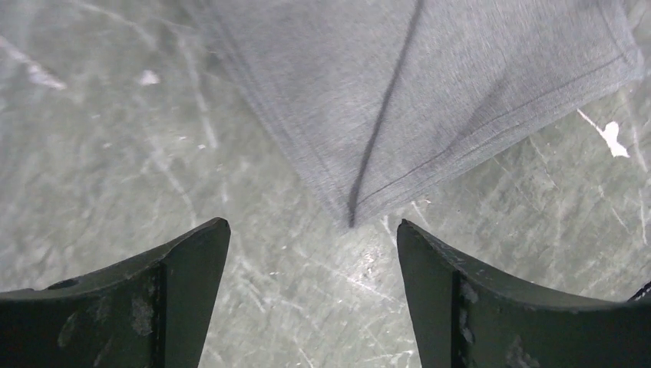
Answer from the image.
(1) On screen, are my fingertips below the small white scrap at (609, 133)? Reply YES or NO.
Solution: YES.
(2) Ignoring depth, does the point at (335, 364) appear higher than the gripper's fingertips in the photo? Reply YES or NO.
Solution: NO.
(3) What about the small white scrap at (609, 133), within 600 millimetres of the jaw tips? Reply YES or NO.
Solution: YES.
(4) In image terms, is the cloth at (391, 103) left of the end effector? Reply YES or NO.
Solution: NO.
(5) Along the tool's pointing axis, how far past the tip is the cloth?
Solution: About 125 millimetres.
